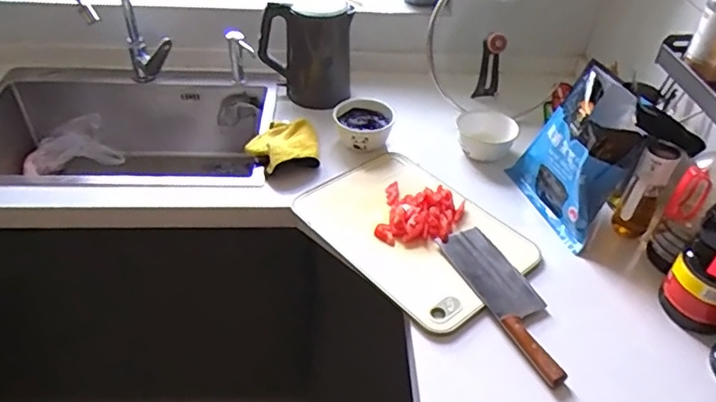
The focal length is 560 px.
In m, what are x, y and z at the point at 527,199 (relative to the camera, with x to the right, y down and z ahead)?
(0.324, -0.002, 1.076)

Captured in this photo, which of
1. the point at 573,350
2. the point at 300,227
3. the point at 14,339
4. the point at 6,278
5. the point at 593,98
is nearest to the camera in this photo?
the point at 573,350

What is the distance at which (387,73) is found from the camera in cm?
138.2

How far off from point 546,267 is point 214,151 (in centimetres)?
89.9

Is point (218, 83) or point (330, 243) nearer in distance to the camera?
point (330, 243)

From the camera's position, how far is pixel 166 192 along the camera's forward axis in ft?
3.567

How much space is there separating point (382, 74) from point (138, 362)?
96.3 cm

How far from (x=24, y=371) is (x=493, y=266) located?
1180 millimetres

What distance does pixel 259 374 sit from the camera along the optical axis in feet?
5.041

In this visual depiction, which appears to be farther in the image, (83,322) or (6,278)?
(83,322)

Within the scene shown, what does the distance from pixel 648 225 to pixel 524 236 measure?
8.72 inches

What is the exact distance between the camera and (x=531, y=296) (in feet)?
2.950

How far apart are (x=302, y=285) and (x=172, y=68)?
628mm

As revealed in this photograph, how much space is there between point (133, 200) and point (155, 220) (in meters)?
0.057

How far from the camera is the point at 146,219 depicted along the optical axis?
107.5cm

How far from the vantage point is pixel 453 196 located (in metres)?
1.030

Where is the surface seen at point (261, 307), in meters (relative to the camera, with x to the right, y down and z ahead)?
(-0.243, 0.267, 1.430)

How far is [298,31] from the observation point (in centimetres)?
123.9

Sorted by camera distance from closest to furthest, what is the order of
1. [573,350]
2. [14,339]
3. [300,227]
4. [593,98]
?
[573,350] < [593,98] < [300,227] < [14,339]

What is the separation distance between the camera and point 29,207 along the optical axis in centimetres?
105.2

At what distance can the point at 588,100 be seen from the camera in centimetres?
94.5

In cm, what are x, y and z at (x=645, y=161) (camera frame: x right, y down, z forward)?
(47.7, -6.5, 92.6)

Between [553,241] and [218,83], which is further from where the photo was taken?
[218,83]
